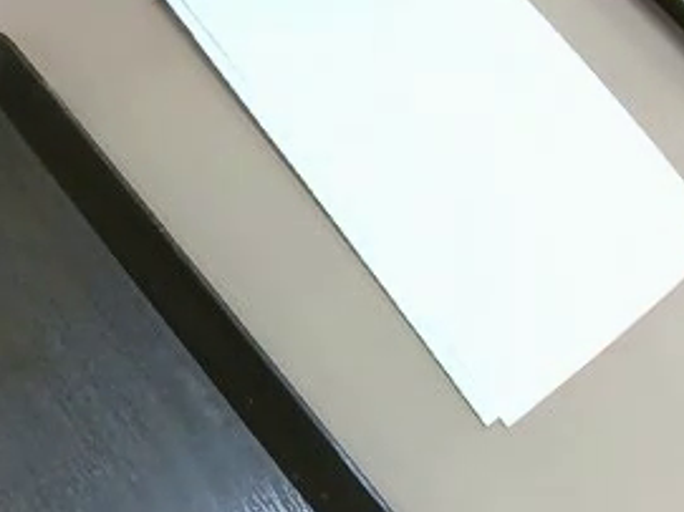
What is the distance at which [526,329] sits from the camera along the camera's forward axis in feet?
1.56

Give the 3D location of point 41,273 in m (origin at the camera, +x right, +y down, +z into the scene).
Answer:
(-0.137, 0.008, 0.403)

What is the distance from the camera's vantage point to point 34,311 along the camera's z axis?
39.4 centimetres

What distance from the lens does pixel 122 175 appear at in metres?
0.41

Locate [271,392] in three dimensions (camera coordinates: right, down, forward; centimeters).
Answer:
(-3.0, 5.9, 39.4)

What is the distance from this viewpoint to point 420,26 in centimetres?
54.8

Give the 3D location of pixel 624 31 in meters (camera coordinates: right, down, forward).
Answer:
(0.201, -0.155, 0.608)

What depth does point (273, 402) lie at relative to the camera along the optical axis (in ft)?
1.30

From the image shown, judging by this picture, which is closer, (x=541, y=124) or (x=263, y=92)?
(x=263, y=92)

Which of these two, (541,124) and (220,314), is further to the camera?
(541,124)

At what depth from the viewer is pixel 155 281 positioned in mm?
409

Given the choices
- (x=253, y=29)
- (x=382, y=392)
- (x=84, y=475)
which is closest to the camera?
(x=84, y=475)

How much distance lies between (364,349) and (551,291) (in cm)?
11.7

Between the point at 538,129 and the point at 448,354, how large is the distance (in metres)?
0.16

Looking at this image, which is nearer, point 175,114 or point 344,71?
point 175,114

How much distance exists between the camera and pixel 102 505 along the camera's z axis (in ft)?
1.20

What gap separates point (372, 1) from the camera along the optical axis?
54.7 centimetres

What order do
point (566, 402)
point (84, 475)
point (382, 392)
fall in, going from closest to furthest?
point (84, 475) < point (382, 392) < point (566, 402)

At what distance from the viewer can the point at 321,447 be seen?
1.274 ft

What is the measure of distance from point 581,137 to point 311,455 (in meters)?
0.28

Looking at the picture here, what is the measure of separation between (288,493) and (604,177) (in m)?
0.28

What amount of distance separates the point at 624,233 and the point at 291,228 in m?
0.20

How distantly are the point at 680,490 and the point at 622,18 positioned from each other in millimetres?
325
